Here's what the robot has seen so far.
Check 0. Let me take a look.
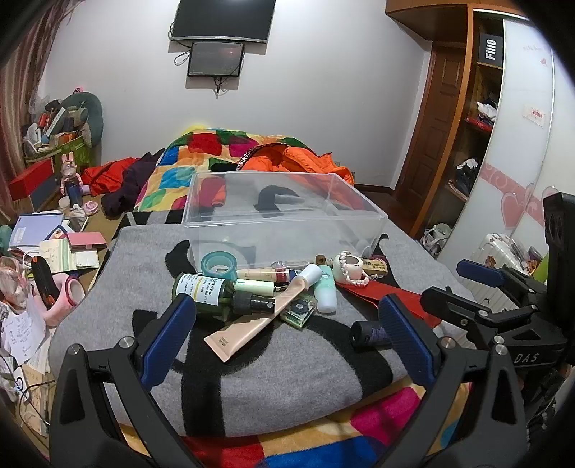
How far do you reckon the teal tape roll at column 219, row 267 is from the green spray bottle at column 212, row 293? The vector from the teal tape roll at column 219, row 267 to the green spray bottle at column 212, row 293 has a length of 5.2 cm.
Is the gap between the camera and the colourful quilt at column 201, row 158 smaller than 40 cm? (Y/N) N
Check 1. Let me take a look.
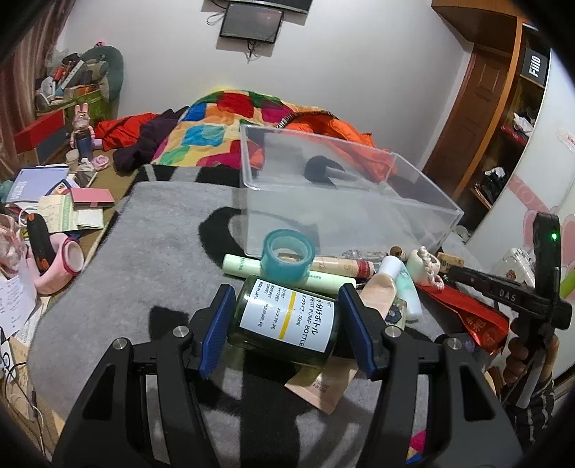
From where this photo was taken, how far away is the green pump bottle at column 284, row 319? The distance between the lens and the green pump bottle at column 284, row 319 is 9.6 cm.
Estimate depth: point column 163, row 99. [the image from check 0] Point column 163, row 99 appears at a camera distance of 129.6 cm.
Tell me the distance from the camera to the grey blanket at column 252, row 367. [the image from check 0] The z-distance from the camera to the grey blanket at column 252, row 367 is 16.1 cm.
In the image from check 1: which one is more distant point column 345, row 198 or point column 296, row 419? Of point column 345, row 198 and point column 296, row 419, the more remote from the camera is point column 345, row 198.
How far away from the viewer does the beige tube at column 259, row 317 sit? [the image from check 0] The camera sees the beige tube at column 259, row 317 at a depth of 19.3 cm.
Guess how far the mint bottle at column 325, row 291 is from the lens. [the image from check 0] The depth of the mint bottle at column 325, row 291 is 23.8 cm.
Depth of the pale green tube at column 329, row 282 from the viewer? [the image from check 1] The scene depth at the pale green tube at column 329, row 282 is 16.9 cm.
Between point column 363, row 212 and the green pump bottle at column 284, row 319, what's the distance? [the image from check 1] A string stretched from point column 363, row 212 to the green pump bottle at column 284, row 319 would measure 12.1 cm.
